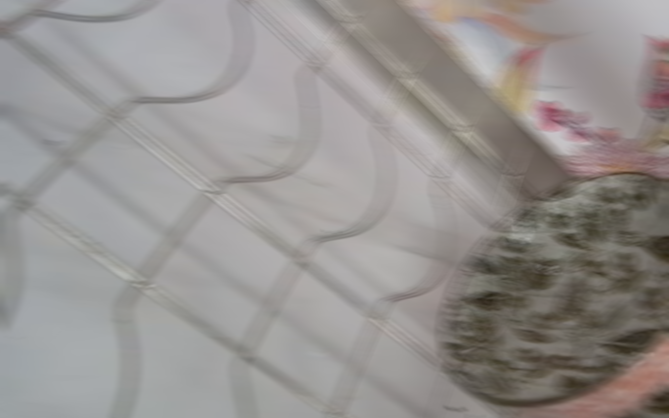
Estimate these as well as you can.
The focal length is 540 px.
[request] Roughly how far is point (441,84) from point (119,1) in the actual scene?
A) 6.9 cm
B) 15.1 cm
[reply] B) 15.1 cm
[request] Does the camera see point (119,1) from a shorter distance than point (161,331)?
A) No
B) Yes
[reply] A) No
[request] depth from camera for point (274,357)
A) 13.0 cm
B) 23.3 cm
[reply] B) 23.3 cm
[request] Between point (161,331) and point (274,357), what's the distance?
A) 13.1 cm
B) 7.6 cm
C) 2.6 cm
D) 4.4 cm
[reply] D) 4.4 cm
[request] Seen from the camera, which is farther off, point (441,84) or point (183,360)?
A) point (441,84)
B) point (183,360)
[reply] A) point (441,84)
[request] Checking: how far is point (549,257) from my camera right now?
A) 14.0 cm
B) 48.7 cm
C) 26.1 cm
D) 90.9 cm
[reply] C) 26.1 cm
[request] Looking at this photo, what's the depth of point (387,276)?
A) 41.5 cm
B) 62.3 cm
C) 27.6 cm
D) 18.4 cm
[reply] C) 27.6 cm
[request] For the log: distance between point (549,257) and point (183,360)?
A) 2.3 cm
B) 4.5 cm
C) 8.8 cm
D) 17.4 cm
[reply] D) 17.4 cm
